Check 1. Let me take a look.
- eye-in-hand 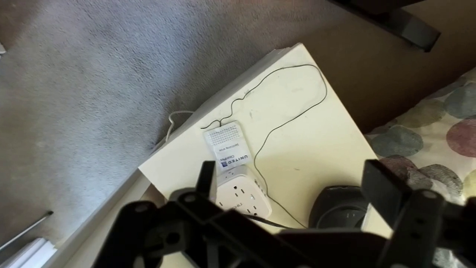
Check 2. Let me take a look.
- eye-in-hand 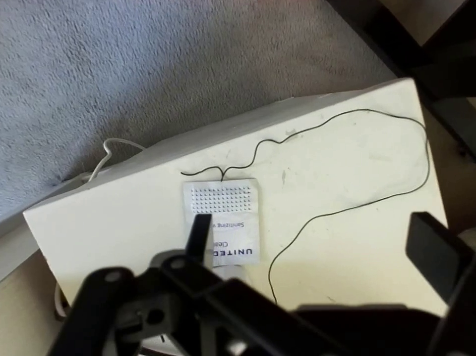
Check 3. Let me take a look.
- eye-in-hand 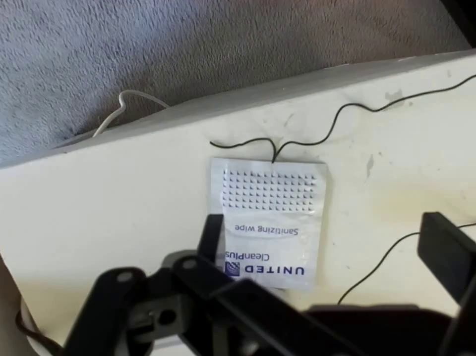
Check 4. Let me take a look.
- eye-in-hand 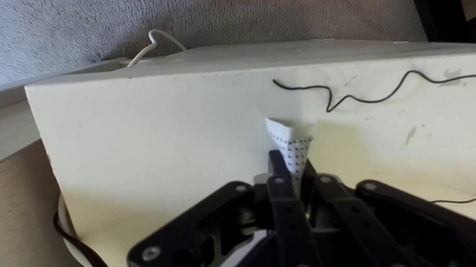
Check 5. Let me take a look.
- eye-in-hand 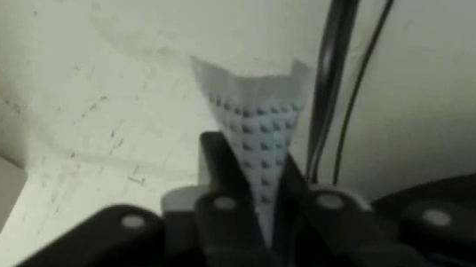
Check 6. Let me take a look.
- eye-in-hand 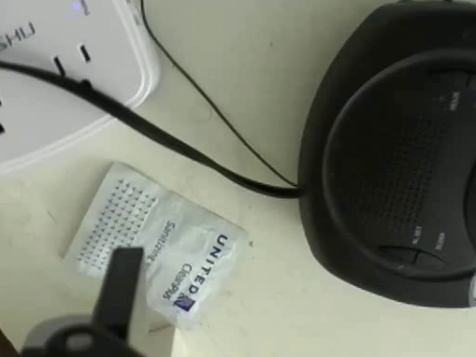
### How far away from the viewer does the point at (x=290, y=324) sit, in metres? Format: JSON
{"result_m": 0.369}

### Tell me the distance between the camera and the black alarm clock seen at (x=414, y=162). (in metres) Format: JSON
{"result_m": 0.299}

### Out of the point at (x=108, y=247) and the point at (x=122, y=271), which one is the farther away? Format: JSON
{"result": "point at (x=108, y=247)"}

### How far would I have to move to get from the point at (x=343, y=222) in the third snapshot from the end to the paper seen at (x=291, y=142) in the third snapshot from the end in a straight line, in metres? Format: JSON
{"result_m": 0.060}

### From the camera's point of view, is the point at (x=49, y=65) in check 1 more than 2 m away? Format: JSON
{"result": false}

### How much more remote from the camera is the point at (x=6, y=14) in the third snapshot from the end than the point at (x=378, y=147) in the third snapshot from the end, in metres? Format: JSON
{"result_m": 0.570}

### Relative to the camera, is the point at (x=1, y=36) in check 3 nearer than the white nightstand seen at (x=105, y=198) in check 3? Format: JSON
{"result": false}

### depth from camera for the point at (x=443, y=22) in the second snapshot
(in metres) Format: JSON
{"result_m": 0.942}

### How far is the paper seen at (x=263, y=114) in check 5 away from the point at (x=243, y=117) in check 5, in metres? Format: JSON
{"result_m": 0.005}

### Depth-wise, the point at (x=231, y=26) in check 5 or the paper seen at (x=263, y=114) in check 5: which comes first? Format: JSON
{"result": "paper seen at (x=263, y=114) in check 5"}

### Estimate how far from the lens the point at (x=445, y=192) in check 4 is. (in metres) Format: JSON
{"result_m": 0.180}

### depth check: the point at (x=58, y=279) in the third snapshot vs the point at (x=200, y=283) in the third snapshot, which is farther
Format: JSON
{"result": "point at (x=58, y=279) in the third snapshot"}

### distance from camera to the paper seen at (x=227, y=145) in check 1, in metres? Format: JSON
{"result_m": 0.476}

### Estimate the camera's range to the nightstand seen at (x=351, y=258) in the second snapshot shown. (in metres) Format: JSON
{"result_m": 0.338}

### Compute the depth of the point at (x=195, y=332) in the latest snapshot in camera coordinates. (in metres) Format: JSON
{"result_m": 0.373}

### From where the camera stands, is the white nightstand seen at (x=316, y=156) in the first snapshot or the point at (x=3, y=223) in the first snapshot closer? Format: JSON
{"result": "white nightstand seen at (x=316, y=156) in the first snapshot"}

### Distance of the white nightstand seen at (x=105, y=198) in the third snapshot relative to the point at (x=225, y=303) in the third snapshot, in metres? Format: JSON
{"result_m": 0.143}

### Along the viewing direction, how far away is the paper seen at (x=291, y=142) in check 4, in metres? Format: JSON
{"result_m": 0.146}

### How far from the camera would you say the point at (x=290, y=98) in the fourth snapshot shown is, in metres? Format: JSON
{"result_m": 0.156}

